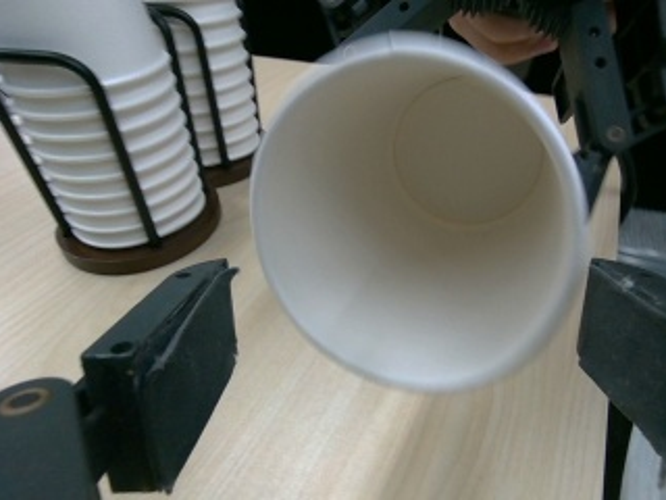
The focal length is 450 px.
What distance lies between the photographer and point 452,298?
146 mm

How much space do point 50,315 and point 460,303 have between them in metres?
0.238

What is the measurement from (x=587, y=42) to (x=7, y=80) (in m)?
0.264

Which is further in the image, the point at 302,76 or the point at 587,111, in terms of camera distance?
the point at 302,76

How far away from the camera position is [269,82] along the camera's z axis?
1.812 ft

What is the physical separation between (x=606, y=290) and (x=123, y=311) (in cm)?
25.4

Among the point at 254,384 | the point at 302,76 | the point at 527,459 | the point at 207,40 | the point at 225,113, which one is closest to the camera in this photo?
the point at 527,459

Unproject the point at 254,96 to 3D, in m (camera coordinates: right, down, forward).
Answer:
(-0.063, -0.126, 0.379)

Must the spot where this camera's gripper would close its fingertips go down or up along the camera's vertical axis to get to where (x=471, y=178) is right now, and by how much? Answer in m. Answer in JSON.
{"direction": "up", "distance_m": 0.034}

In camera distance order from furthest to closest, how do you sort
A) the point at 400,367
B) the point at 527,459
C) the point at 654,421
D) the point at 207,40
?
the point at 207,40 > the point at 527,459 > the point at 400,367 > the point at 654,421

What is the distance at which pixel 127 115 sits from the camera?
250 mm

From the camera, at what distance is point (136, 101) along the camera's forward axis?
0.250m

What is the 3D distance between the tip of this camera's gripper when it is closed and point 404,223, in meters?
0.061

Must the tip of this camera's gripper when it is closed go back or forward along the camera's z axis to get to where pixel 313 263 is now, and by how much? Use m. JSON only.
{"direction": "forward", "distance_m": 0.027}

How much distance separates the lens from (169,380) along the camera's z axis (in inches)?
2.95

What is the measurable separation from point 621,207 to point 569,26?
9.04 inches

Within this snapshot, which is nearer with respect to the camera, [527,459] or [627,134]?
[627,134]

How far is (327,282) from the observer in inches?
5.60

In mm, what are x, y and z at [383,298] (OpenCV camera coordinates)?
(17, 16, 148)

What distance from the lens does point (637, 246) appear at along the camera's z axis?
1.083 m

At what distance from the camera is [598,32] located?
0.136 m

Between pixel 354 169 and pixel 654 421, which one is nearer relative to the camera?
pixel 654 421

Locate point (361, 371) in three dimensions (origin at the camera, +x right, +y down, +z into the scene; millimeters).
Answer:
(8, 35, 128)

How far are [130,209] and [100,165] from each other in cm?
3.0

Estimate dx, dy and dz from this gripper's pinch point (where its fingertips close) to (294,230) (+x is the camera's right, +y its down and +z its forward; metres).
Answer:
(-0.030, -0.013, 0.021)

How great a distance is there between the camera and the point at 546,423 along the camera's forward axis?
0.193 metres

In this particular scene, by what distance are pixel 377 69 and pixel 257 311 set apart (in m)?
0.180
